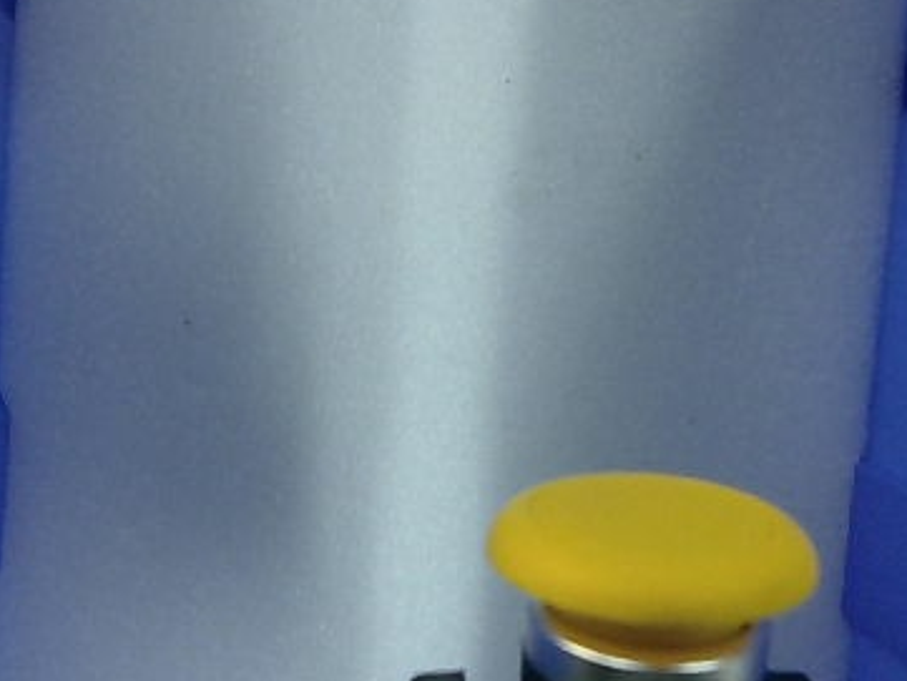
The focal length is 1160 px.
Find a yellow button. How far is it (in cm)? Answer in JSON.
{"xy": [644, 561], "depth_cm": 14.1}
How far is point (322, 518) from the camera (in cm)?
24.1
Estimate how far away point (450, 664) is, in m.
0.245
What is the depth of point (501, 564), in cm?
14.7
